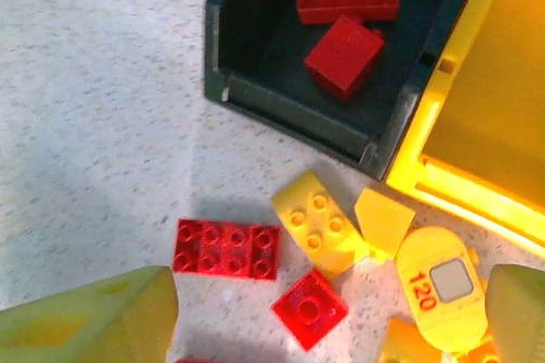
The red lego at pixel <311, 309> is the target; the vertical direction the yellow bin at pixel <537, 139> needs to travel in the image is down.
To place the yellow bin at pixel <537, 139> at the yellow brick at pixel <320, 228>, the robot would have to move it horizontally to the left in the image.
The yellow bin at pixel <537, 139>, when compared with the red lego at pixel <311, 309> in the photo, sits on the right.
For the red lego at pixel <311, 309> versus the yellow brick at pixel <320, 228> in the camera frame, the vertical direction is down.
